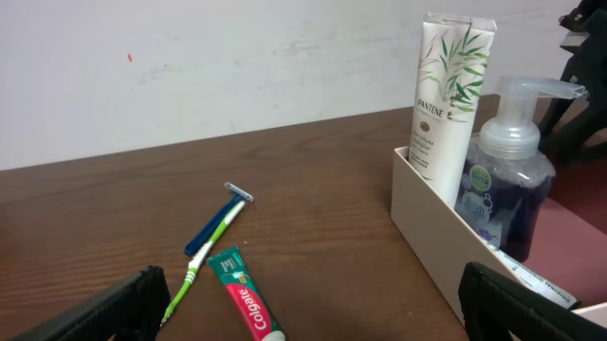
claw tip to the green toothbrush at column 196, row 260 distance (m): 0.261
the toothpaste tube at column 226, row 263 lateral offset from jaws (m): left 0.081
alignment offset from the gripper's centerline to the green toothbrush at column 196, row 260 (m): left 0.114; down 0.154
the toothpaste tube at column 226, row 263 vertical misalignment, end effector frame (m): down 0.150
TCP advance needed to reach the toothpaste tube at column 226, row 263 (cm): 16.8
